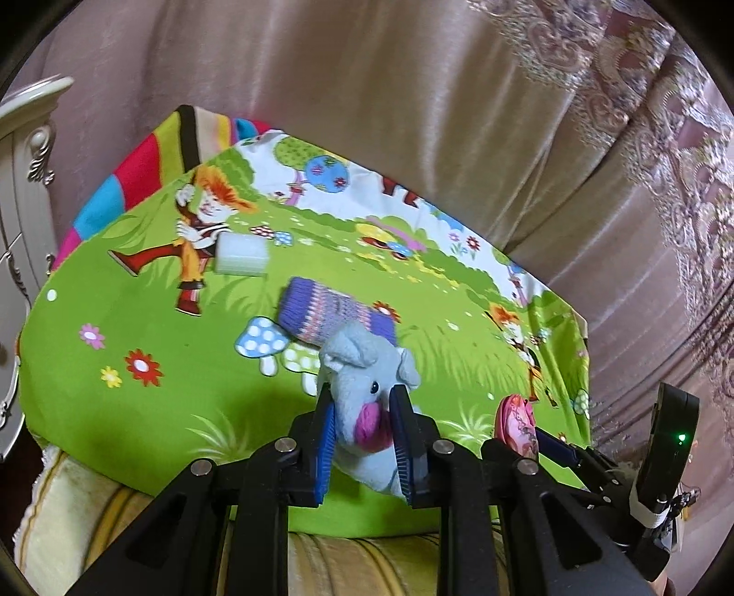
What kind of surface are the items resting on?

They are on a green fabric sheet printed with cartoon characters, flowers and mushrooms.

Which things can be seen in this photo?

A light blue plush toy, a purple striped knitted item, a pale whitish block, a pink item, a black gripper, a cartoon-print sheet, curtains and a white piece of furniture are in view.

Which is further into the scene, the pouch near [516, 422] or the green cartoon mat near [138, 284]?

green cartoon mat

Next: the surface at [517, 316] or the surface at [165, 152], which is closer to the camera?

surface at [165, 152]

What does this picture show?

A black two-jawed gripper is at a light blue plush toy with floppy ears, above a bright green cartoon-print sheet with a few other small items on it, in front of tan curtains.

